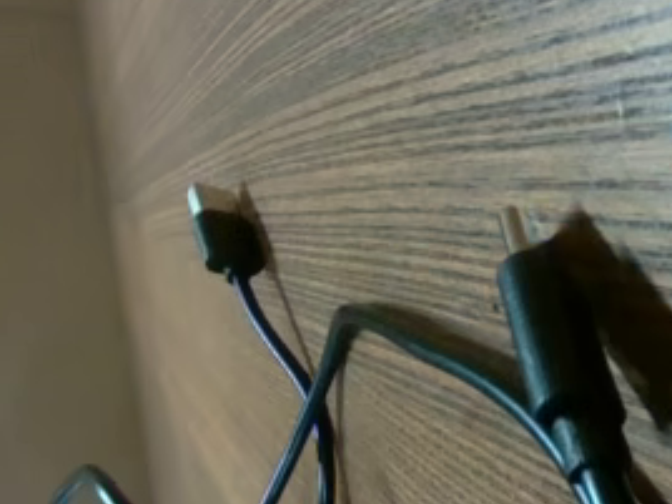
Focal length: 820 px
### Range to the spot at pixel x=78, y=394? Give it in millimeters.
705 mm.

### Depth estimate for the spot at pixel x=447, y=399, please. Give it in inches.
4.4 in.

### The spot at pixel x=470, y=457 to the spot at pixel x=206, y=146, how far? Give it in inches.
6.6 in.

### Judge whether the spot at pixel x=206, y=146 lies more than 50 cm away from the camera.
No.

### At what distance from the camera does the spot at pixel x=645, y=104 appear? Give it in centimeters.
6.6 cm.

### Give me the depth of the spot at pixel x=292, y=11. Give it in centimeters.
15.6 cm.

